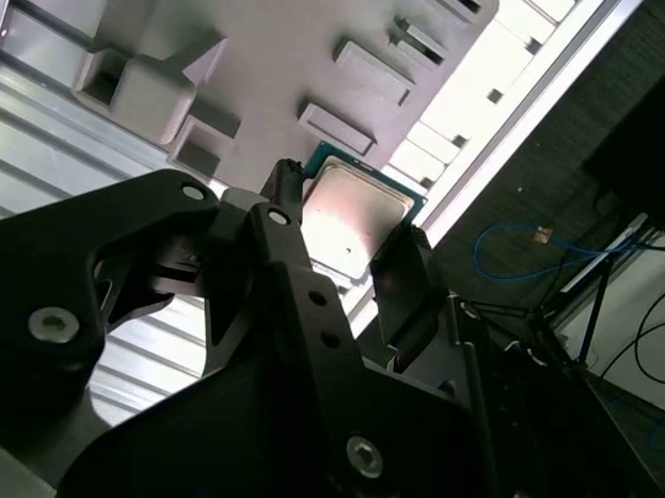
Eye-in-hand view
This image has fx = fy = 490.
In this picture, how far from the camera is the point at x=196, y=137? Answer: 34.8 centimeters
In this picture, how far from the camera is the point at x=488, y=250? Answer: 141.8 centimeters
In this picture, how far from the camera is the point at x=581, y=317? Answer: 135.5 centimeters
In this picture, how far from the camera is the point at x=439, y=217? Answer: 40.3 centimeters
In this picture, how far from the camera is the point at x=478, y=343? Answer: 10.8 centimeters
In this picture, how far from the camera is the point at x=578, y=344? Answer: 139.7 centimeters
